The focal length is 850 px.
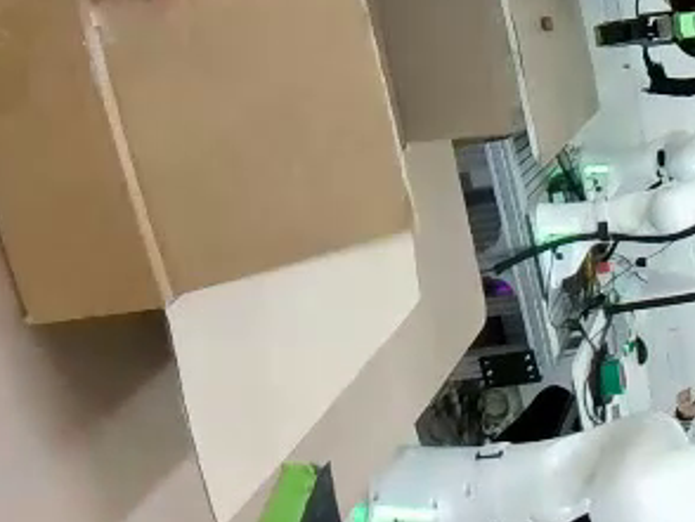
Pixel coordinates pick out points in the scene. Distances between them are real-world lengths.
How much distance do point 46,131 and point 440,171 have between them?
73.3 centimetres

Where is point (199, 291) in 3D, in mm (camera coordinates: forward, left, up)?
(428, 75, -15)

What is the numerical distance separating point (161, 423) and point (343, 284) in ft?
0.493

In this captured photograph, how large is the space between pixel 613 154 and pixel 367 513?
230.4 cm

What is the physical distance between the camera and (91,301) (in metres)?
0.419

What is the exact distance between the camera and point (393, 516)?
102.6 cm

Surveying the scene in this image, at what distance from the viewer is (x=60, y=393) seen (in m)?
0.462

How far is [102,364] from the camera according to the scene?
49.7 cm

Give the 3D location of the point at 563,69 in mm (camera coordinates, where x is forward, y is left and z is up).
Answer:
(2399, -623, 565)

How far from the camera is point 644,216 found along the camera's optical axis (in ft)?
6.438

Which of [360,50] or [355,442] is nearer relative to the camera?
[360,50]

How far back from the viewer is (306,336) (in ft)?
1.703

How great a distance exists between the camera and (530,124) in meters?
1.964

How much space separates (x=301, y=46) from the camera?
36.2cm

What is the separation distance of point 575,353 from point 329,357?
67.87 inches

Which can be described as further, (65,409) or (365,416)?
(365,416)

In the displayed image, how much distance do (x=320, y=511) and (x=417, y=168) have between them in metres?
0.881

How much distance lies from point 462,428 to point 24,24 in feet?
9.986

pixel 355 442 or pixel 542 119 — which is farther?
pixel 542 119

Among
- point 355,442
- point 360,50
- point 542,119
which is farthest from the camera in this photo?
point 542,119

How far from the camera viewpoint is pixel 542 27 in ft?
7.308

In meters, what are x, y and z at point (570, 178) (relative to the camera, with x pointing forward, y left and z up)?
(2.472, -0.661, 0.248)

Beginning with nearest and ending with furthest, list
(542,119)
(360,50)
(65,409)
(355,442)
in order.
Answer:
1. (360,50)
2. (65,409)
3. (355,442)
4. (542,119)
